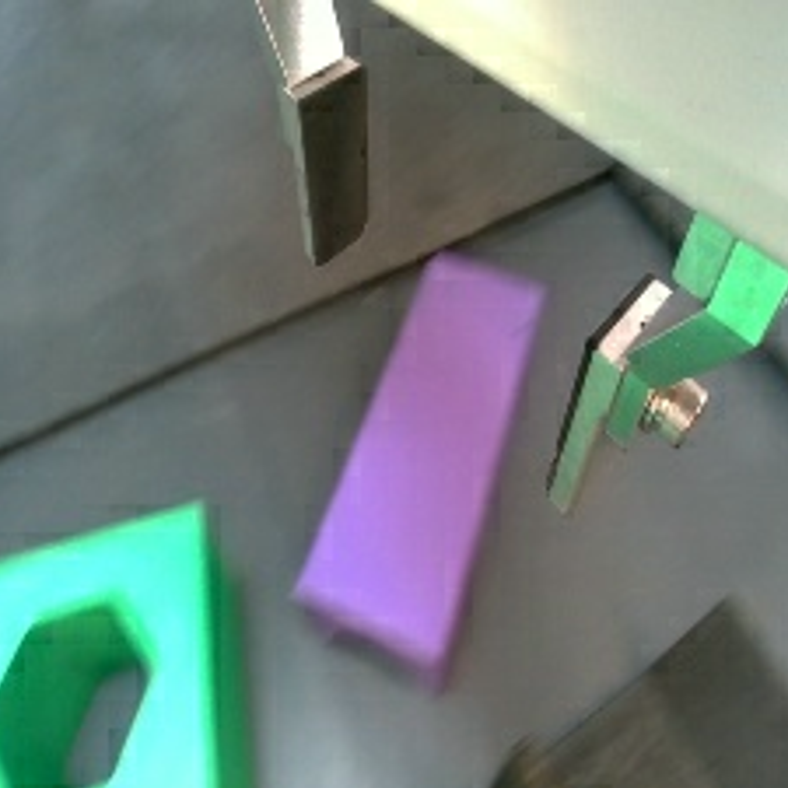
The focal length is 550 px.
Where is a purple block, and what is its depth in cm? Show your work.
Location: (390, 562)
Edges: (360, 442), (492, 486)
Apparent span = sqrt((492 - 360)**2 + (486 - 442)**2) = 139 px
Real span ~ 5.7 cm
Distance from the camera = focal length * real span / apparent span = 550 * 5.7 / 139 = 22.6 cm
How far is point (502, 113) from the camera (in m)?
0.324
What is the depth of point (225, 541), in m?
0.254
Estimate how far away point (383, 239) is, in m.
0.313
